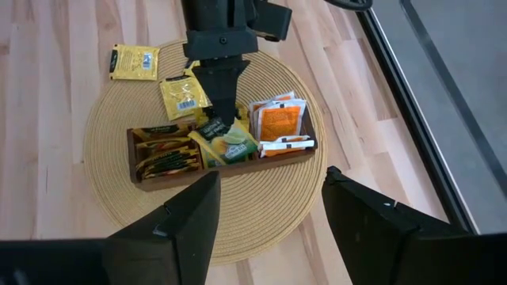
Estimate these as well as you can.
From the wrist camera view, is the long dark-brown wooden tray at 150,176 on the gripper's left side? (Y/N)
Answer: Y
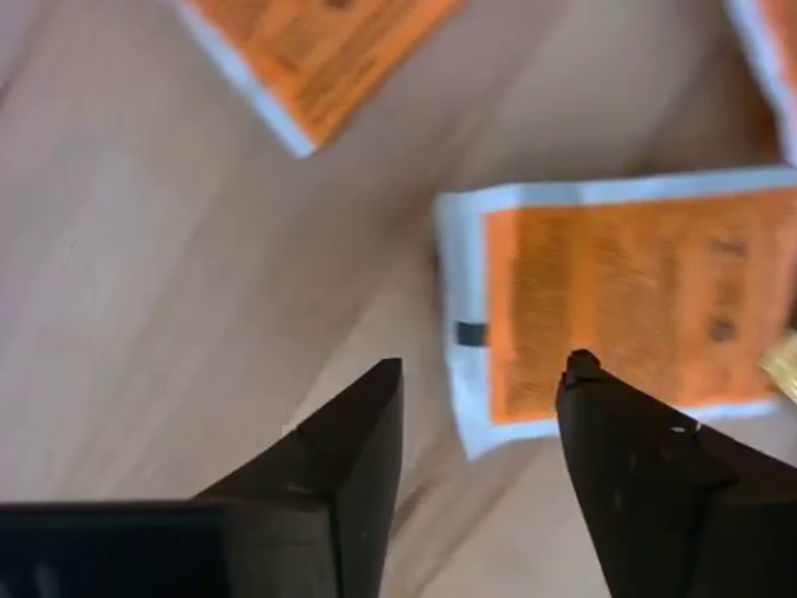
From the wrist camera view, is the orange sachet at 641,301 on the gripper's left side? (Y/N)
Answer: N
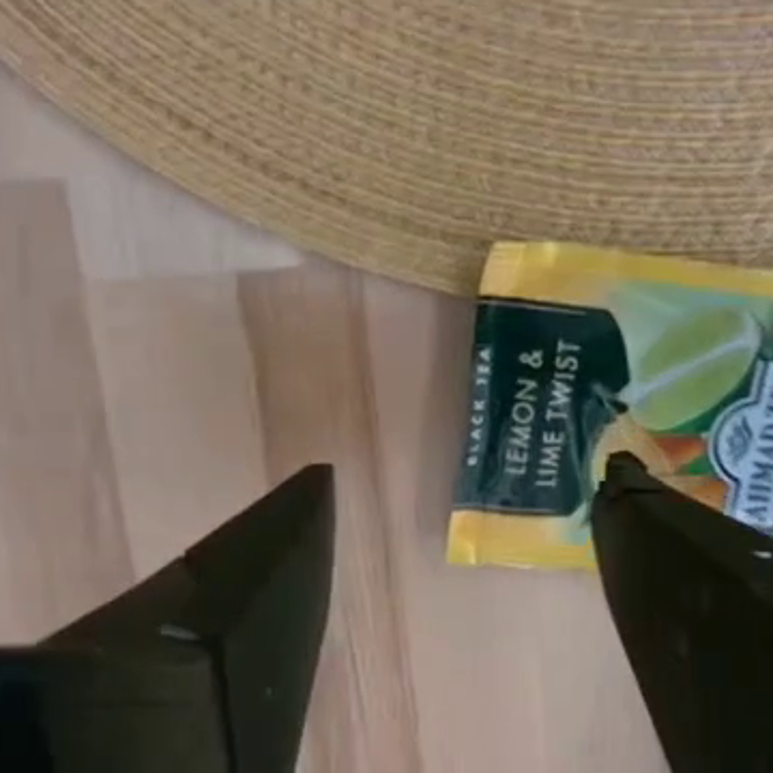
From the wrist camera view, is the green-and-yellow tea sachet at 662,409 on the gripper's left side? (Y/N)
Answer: N
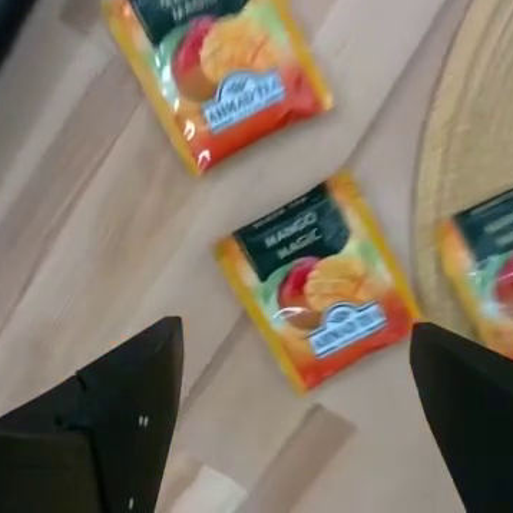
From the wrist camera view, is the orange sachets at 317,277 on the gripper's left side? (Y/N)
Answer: N
